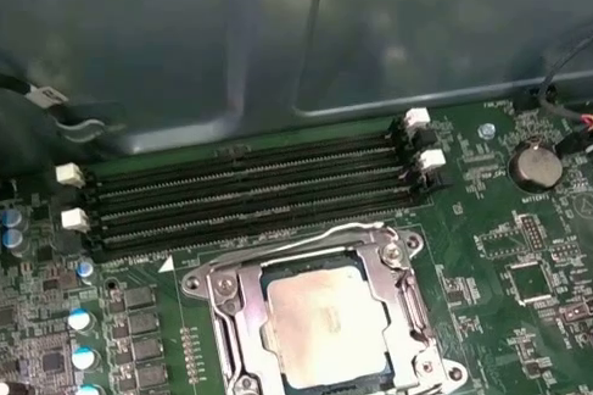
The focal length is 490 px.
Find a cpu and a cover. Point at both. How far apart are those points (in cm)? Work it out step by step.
Cpu: pixel (325, 326), depth ~ 18.5 cm
Cover: pixel (241, 339), depth ~ 18.5 cm
Offset in the image plane ~ 3.2 cm
Depth offset = 18.5 - 18.5 = 0.0 cm
Total distance = sqrt(offset in the image plane**2 + depth offset**2) = sqrt(3.2**2 + 0.0**2) = 3.2 cm
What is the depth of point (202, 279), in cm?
19.5
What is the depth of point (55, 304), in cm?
19.1
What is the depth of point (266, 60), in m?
0.177
